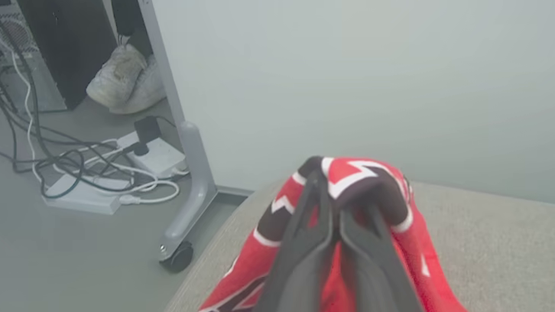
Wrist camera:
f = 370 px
- Who is nearer to the camera, the spot at (63,193) or the spot at (468,210)?
- The spot at (468,210)
- Who is nearer to the camera, the spot at (232,46) or the spot at (165,206)?
- The spot at (232,46)
- Who is nearer to the camera, the spot at (223,191) or the spot at (17,50)?
- The spot at (223,191)
- If I'm looking through this camera, how far away is the spot at (191,46) in centimeters? A rough figure will do.
- 61 cm
- Not the pixel distance, the real one: how far is the spot at (223,191) from the spot at (17,50) in centimeters? A rough figure will do.
- 81 cm
